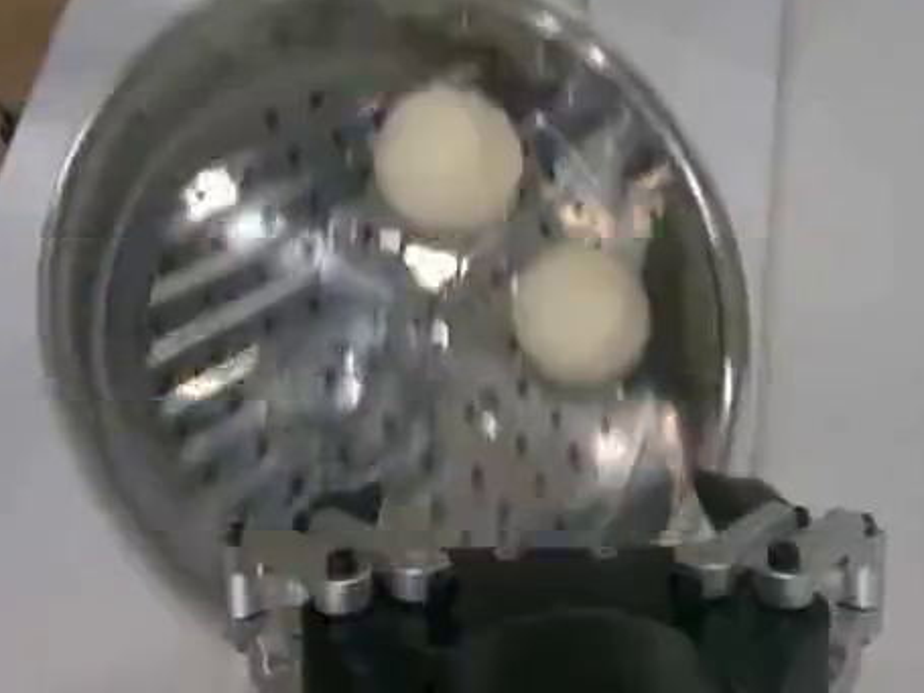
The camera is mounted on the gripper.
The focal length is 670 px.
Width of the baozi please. 6.8 cm
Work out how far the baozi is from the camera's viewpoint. 32.3 cm
